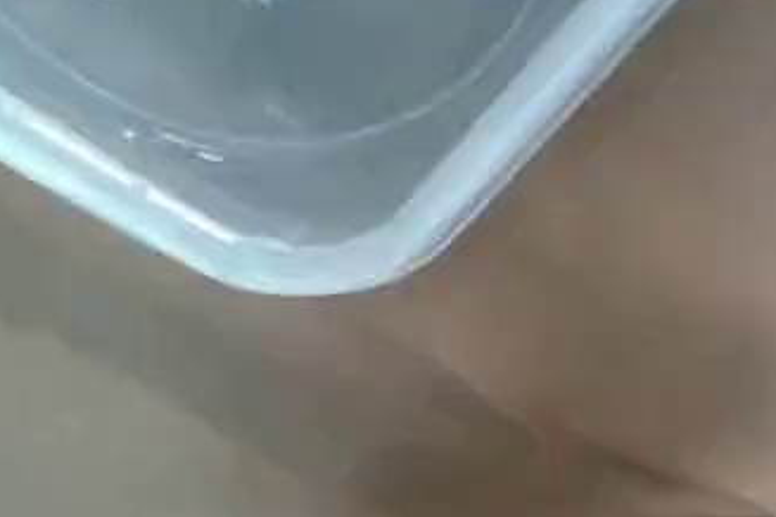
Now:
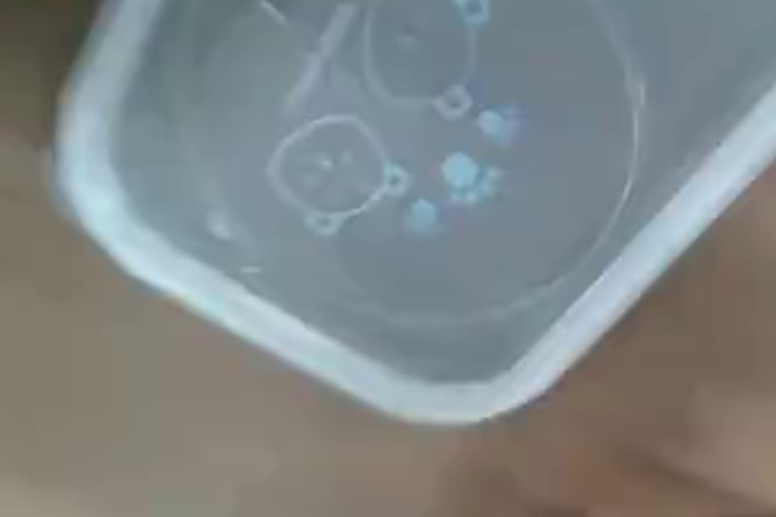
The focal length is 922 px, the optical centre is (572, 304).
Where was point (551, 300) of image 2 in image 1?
[448, 113]
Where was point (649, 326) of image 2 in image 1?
[587, 159]
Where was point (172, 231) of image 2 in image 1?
out of view
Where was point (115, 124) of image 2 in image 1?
out of view
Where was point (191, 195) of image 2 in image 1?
out of view
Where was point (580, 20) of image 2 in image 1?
out of view
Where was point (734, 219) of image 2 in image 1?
out of view
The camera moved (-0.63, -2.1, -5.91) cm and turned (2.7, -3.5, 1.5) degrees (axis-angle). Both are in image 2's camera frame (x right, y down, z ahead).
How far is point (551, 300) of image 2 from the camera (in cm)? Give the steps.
Match in image 1: (448, 113)
Lens distortion: small
Corrected for the turn = (448, 113) rotated by (-2.7, 3.5, -1.5) degrees = (501, 162)
Disparity in y = 162 - 300 = -138 px
Pixels from centre = 162 - 304 = -142 px
Depth = (focal length * move down - pixels from centre * move ahead) / disparity = (922 * (-2.1) - (-142) * (-5.91)) / (-138) = (-1936.2 - 839.22) / (-138) = -2775.42 / (-138) = 20.1 cm
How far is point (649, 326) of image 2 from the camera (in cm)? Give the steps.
Match in image 1: (587, 159)
Lens distortion: small
Corrected for the turn = (587, 159) rotated by (-2.7, 3.5, -1.5) degrees = (640, 202)
Disparity in y = 202 - 326 = -124 px
Pixels from centre = 202 - 304 = -102 px
Depth = (focal length * move down - pixels from centre * move ahead) / disparity = (922 * (-2.1) - (-102) * (-5.91)) / (-124) = (-1936.2 - 602.82) / (-124) = -2539.02 / (-124) = 20.5 cm
